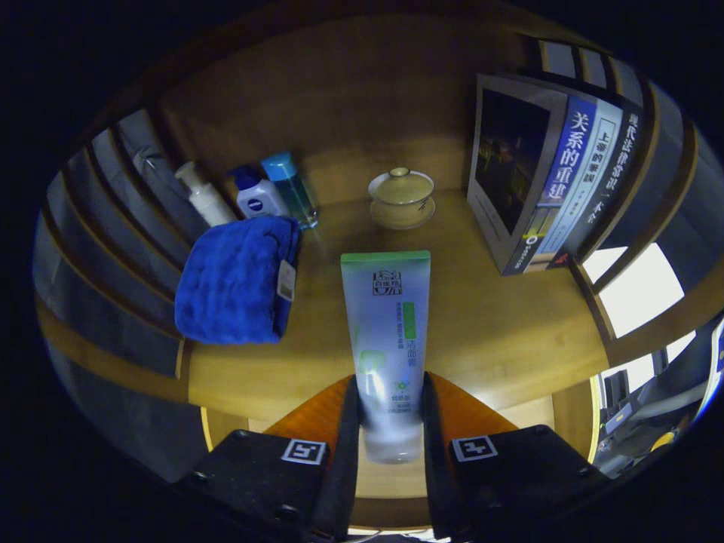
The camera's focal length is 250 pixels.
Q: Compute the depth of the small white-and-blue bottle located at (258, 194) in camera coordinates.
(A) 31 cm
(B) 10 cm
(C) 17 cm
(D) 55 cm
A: (A)
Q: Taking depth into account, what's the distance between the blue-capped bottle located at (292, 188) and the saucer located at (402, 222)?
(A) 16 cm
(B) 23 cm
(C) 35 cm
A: (A)
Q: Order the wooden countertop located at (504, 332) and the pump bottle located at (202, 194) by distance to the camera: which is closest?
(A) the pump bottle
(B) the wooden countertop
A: (B)
